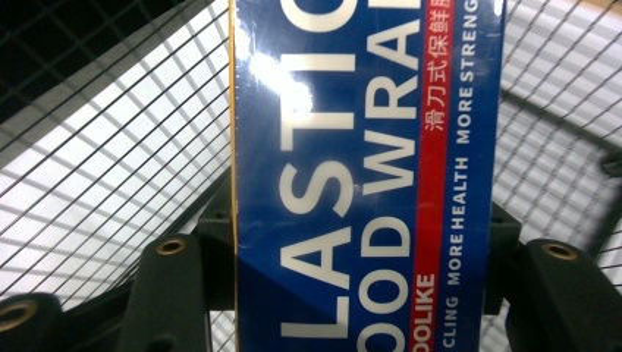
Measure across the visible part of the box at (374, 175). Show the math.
Actual size ≈ 4.6 cm
Opposite edges: (232, 175), (492, 175)
Apparent size = 492 - 232 = 260 px
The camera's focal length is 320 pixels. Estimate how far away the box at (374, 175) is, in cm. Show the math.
Distance = focal length * actual size / apparent size = 320 * 4.6 / 260 = 5.7 cm
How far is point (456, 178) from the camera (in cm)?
5.6
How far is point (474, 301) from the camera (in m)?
0.059
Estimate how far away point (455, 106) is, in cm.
5.4
